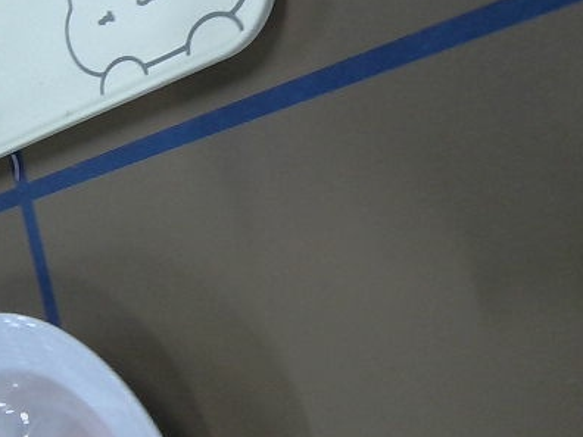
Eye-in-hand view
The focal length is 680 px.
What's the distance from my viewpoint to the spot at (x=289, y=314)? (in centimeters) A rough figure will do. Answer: 29
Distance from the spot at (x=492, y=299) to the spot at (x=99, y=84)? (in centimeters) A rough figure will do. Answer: 21
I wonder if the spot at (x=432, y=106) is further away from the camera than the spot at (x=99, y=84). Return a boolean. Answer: False
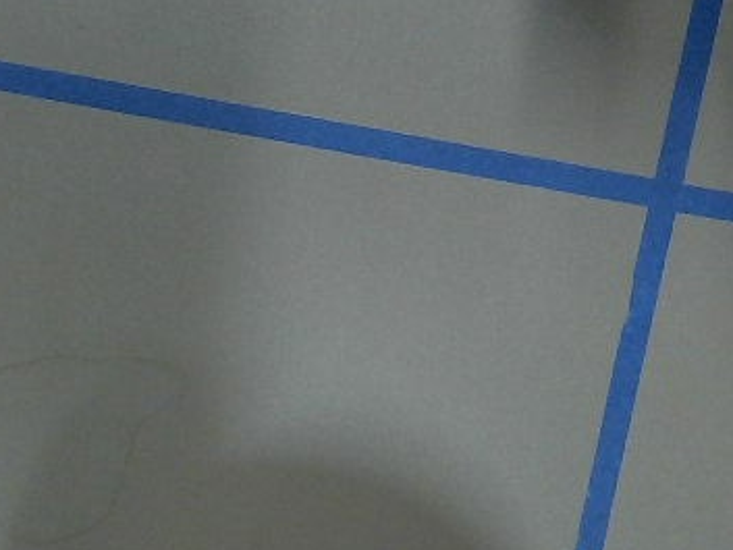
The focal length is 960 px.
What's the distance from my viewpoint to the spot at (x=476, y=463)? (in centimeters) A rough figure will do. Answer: 34
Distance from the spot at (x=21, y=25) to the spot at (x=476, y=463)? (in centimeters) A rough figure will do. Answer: 22
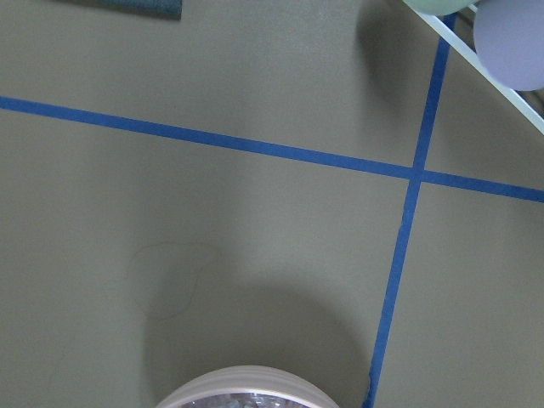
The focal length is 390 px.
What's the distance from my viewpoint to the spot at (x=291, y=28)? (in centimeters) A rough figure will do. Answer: 32
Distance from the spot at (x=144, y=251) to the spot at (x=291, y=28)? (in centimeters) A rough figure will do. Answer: 22
